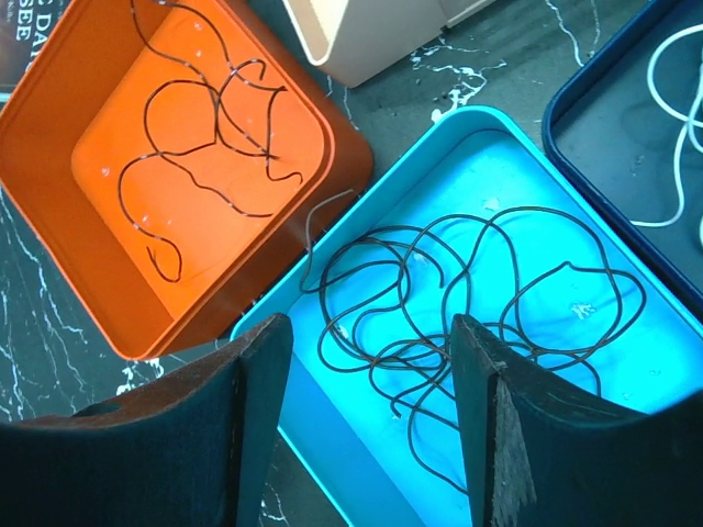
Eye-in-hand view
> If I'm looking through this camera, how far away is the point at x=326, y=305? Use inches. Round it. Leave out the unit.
12
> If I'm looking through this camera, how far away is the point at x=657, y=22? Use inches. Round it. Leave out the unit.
8
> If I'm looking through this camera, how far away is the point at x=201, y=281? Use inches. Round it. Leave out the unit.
13
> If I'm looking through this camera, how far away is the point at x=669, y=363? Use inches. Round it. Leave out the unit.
9
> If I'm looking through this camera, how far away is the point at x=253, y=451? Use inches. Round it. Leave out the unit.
4
